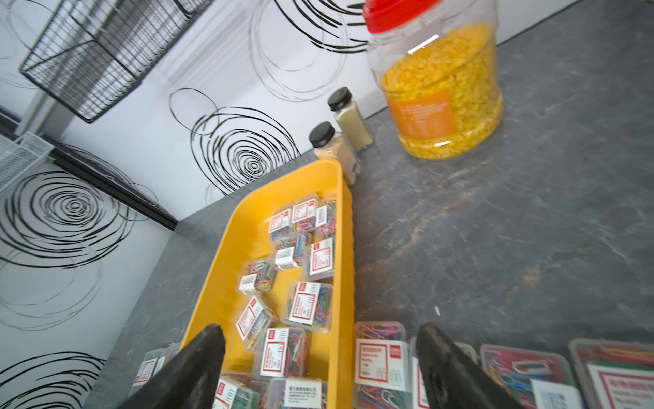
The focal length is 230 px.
[request] Pixel column 450, row 360 — depth?
(A) 2.3 centimeters (B) 4.1 centimeters (C) 7.4 centimeters (D) 13.1 centimeters
[reply] C
[request] Does pixel column 457, row 40 or pixel column 307, row 43 sit farther from the camera?
(A) pixel column 307, row 43 (B) pixel column 457, row 40
[reply] A
[request] Pixel column 233, row 96 — depth?
(A) 52.8 centimeters (B) 11.1 centimeters (C) 24.2 centimeters
[reply] A
[request] What is the depth value of pixel column 585, row 210?
(A) 22.0 centimeters (B) 35.1 centimeters
[reply] A
[request] Say the depth of pixel column 372, row 84.
(A) 100.8 centimeters (B) 144.1 centimeters (C) 70.5 centimeters (D) 49.3 centimeters
[reply] D
[request] Estimate the distance from the camera to pixel column 154, row 165.
(A) 234.0 centimeters (B) 68.8 centimeters (C) 103.4 centimeters (D) 155.6 centimeters
[reply] B
